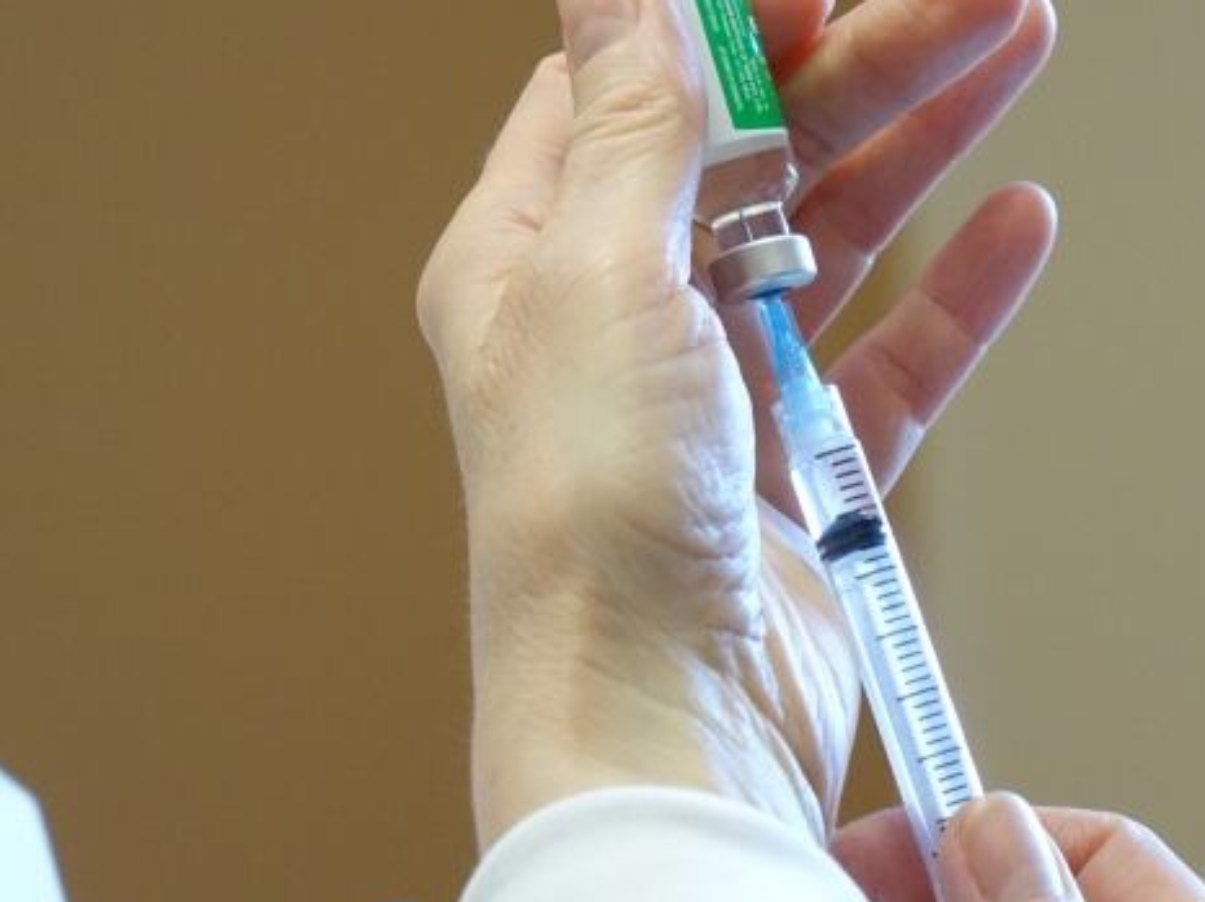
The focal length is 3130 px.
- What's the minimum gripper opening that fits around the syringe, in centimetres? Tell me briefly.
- Close to 1.0 centimeters.
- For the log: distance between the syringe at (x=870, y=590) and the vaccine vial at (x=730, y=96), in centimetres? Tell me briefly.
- It comes to 6.9 centimeters.
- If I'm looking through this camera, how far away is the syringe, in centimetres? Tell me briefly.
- Close to 42.4 centimeters.
